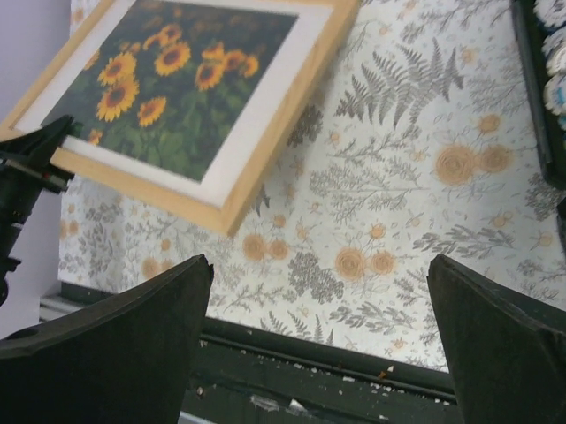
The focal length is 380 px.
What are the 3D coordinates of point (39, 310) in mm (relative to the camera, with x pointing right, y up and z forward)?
(-500, -204, 831)

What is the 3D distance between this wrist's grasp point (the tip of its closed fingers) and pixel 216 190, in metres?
0.274

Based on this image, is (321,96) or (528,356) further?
(321,96)

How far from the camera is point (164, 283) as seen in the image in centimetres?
11.4

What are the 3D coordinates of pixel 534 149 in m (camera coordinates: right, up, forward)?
(0.260, 0.065, 0.371)

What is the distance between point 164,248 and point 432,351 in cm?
43.6

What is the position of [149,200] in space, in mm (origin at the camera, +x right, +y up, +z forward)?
(-146, 13, 436)

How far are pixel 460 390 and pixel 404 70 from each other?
1.347 feet

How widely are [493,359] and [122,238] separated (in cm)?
69.3

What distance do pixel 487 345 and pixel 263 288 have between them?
464 millimetres

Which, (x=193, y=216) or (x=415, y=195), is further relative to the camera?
(x=415, y=195)

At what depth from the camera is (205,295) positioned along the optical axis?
0.146m

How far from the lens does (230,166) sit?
411 mm

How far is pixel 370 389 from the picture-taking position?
0.459m

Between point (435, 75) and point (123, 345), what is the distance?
43.9 cm

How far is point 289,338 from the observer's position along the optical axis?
0.520 metres

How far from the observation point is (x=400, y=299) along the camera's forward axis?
44.2 cm

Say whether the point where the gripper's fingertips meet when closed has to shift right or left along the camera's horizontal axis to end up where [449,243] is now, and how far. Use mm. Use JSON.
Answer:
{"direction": "right", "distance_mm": 174}

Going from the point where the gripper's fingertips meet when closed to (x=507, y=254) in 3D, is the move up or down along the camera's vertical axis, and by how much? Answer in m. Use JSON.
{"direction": "down", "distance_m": 0.026}

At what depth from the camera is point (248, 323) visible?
556 millimetres

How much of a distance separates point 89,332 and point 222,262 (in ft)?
1.662

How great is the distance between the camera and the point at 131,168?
1.536ft

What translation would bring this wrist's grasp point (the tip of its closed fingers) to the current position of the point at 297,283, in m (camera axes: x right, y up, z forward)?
(0.007, -0.076, 0.366)

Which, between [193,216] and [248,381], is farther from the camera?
[248,381]

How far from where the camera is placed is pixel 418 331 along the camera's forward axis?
43.0cm

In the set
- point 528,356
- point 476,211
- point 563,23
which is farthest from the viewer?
point 476,211

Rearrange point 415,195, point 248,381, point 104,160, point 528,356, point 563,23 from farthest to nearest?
point 248,381
point 104,160
point 415,195
point 563,23
point 528,356
